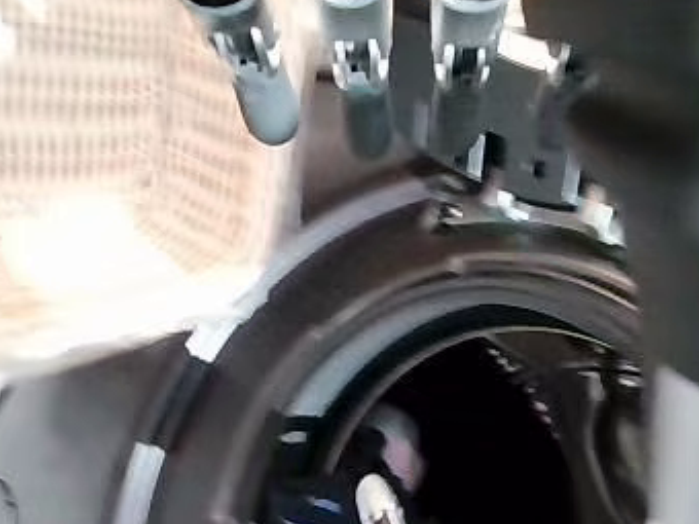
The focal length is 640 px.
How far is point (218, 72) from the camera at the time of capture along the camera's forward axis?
0.329m

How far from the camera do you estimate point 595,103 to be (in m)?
0.064

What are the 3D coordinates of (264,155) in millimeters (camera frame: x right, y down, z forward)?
(-41, -51, 323)

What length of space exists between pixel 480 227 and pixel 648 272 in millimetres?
326

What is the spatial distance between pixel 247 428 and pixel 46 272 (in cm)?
20.1

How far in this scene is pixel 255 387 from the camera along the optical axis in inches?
17.89

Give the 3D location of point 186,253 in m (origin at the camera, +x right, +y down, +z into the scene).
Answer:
(-0.081, -0.003, 0.327)

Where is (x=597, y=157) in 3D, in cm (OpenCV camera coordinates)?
(2.6, -1.1, 6.7)

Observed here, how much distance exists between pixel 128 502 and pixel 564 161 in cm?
36.1

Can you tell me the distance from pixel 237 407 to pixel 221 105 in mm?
218

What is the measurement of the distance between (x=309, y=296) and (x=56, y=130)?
0.196 meters

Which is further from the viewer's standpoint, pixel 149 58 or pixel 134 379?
pixel 134 379

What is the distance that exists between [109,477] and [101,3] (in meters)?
0.311

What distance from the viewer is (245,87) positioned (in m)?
0.159

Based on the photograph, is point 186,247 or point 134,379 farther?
point 134,379

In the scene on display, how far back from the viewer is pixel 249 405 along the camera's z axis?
452mm

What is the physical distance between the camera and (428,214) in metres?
0.408

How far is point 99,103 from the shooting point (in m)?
0.323

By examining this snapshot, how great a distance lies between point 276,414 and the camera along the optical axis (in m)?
0.450

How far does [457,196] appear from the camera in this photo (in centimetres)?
38.9
